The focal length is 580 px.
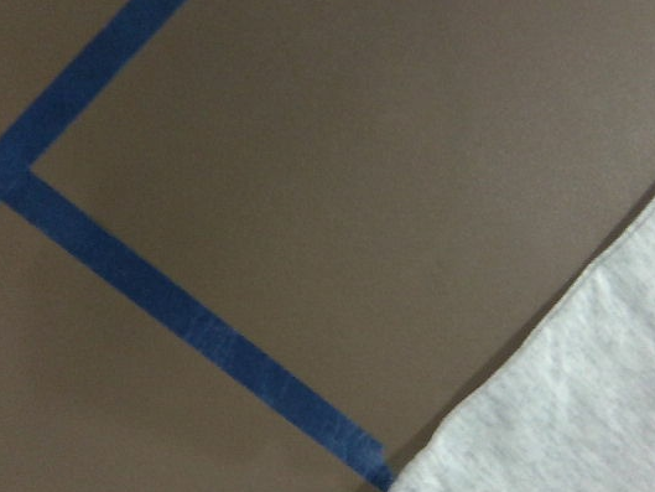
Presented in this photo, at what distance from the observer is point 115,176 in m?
0.148

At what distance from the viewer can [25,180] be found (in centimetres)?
14.5

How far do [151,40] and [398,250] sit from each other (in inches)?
3.35

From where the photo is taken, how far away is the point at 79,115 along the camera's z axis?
0.481ft

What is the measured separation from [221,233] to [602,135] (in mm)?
114

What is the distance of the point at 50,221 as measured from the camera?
0.146 m

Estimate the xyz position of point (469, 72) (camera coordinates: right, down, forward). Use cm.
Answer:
(4.0, -4.9, 16.1)

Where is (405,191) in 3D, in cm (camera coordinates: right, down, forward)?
(2.2, -1.5, 15.9)

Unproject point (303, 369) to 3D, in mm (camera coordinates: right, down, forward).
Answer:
(-6, 33, 155)

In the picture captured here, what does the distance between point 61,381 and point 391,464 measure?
0.088 m

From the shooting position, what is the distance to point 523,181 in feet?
0.536

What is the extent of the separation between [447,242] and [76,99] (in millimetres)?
104

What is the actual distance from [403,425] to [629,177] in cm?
9.9

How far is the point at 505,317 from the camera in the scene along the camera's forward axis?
0.535 feet

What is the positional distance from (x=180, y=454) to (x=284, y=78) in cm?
10.1

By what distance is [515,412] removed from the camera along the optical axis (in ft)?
0.534

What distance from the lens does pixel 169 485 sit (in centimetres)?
15.0

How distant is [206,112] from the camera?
0.496ft
